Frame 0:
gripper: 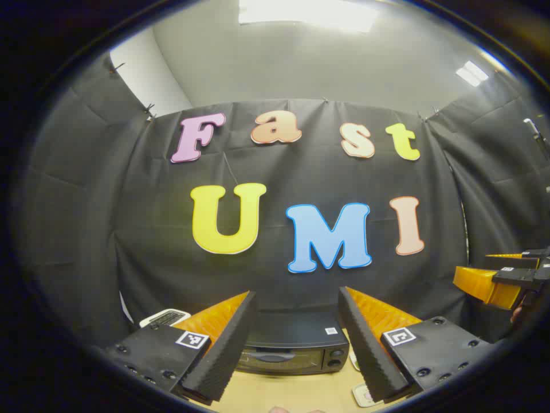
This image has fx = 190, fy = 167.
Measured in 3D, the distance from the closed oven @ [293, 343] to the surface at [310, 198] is 63 centimeters.
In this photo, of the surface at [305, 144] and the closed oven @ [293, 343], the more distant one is the surface at [305, 144].
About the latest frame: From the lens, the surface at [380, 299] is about 64 centimeters away.
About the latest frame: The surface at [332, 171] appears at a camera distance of 82 centimeters.
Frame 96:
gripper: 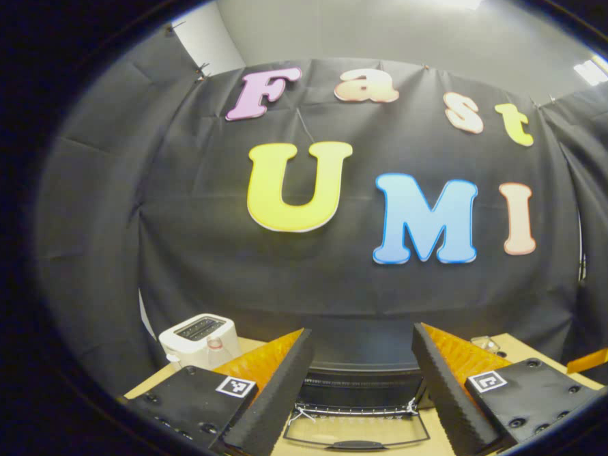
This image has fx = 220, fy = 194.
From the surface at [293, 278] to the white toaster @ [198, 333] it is 34 centimeters.
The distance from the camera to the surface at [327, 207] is 64 centimeters.
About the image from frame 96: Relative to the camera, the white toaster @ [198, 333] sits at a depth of 45 centimeters.
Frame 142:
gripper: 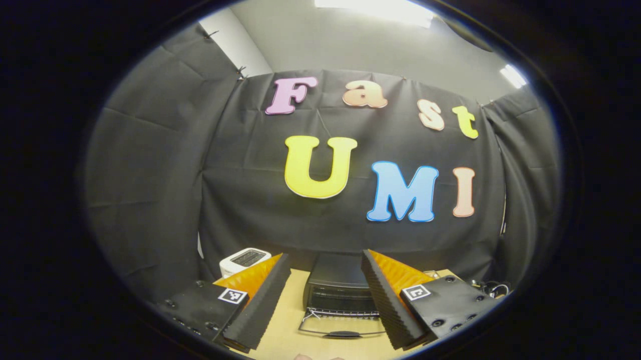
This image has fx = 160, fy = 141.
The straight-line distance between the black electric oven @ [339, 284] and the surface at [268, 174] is 62 centimeters.
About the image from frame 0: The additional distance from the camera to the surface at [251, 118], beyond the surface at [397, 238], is 24 centimeters.
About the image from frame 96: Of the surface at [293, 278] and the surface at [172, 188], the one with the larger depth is the surface at [172, 188].
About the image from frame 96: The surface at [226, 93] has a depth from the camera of 81 centimeters.
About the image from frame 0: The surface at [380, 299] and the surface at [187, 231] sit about 95 centimeters from each other.
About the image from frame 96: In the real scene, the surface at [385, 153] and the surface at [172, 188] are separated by 81 centimeters, point to point.
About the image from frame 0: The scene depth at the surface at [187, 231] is 75 centimeters.
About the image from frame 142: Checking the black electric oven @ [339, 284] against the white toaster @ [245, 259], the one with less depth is the black electric oven.
